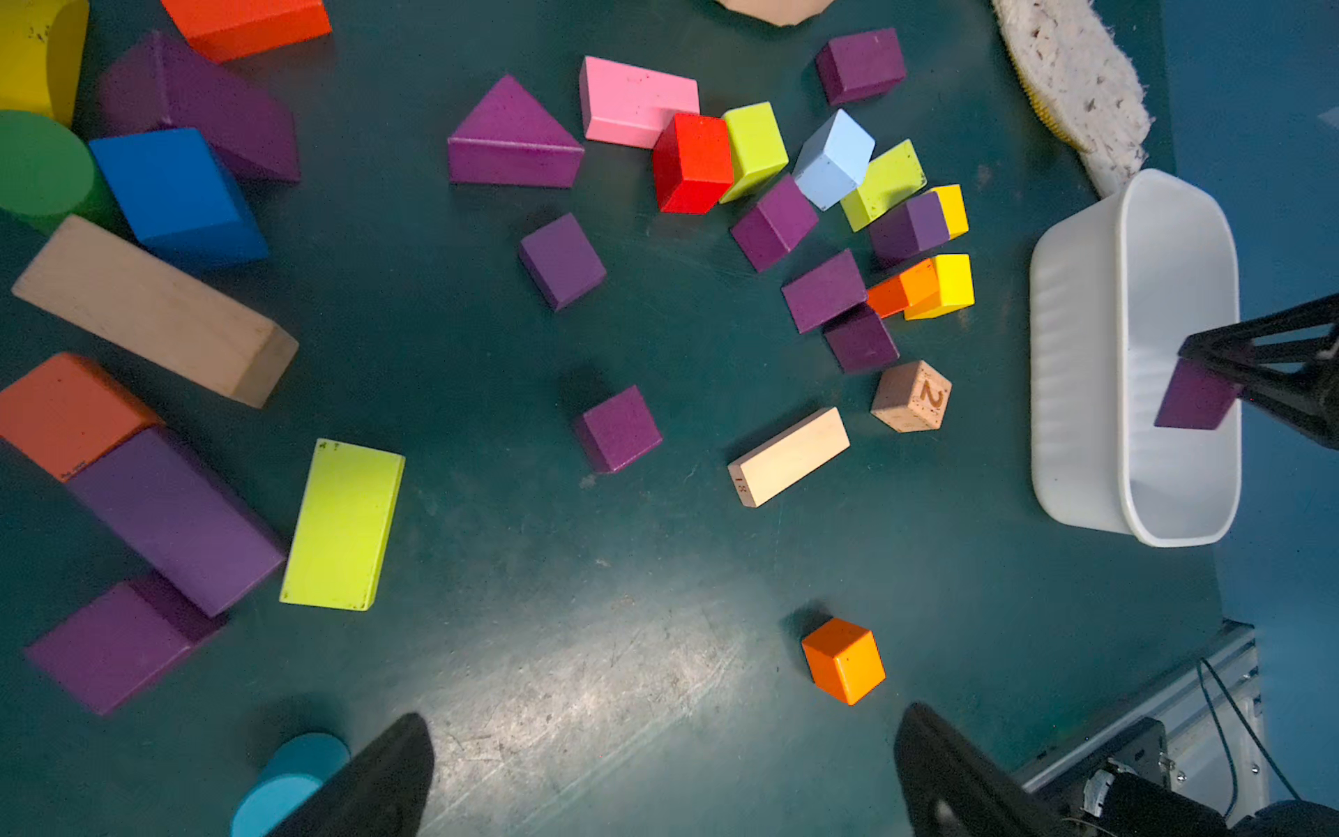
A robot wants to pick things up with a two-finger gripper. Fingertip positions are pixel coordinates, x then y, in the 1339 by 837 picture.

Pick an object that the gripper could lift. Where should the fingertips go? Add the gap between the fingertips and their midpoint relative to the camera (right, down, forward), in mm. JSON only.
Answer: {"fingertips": [[889, 446], [915, 358]], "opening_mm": 60, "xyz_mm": [158, -32, 305]}

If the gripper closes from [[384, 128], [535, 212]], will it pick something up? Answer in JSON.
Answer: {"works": false, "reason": "slips"}

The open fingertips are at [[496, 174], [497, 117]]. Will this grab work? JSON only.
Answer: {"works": false, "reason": "too_narrow"}

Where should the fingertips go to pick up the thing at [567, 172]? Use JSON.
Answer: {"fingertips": [[499, 72], [518, 218]]}

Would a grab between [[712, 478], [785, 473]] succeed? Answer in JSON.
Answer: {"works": false, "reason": "finger_hits_object"}

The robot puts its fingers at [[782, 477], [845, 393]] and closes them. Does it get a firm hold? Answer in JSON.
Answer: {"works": false, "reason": "finger_hits_object"}

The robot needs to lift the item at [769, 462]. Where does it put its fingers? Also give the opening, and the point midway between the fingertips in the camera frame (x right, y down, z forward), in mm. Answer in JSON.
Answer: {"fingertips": [[770, 414], [799, 491]], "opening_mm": 47, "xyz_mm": [73, -1, 274]}

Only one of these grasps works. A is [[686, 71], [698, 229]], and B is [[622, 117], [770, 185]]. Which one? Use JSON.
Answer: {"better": "A", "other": "blocked"}

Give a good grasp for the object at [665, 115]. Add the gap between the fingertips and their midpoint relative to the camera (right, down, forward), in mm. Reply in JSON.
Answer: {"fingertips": [[675, 68], [686, 229]], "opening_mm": 79, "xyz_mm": [11, -150, 246]}

